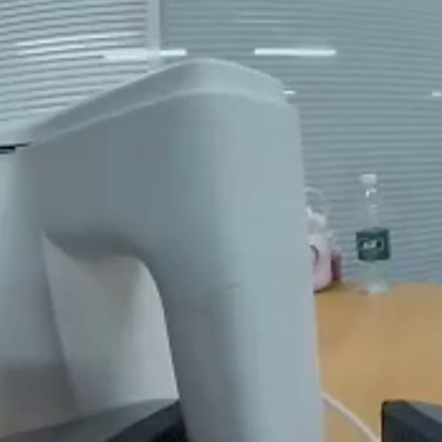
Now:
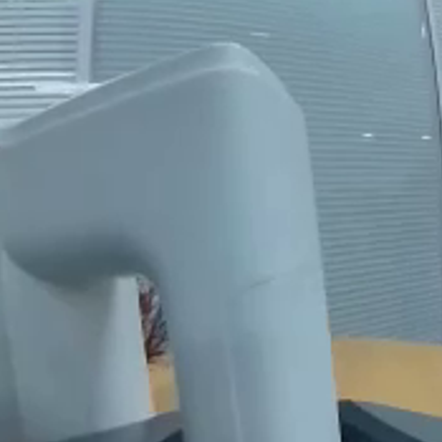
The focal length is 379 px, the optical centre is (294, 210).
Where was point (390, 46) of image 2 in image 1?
out of view
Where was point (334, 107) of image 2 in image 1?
[402, 60]
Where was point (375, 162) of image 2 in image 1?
out of view
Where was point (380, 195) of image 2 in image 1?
out of view
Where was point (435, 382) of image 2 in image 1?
out of view
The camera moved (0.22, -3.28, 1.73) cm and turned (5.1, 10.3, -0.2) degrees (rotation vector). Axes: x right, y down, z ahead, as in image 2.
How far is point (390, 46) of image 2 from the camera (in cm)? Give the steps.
In image 1: out of view, so can't triangulate
Depth: about 114.0 cm
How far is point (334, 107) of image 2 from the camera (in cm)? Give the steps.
In image 1: (402, 60)
Lens distortion: too large to triangulate
Depth: about 105.5 cm
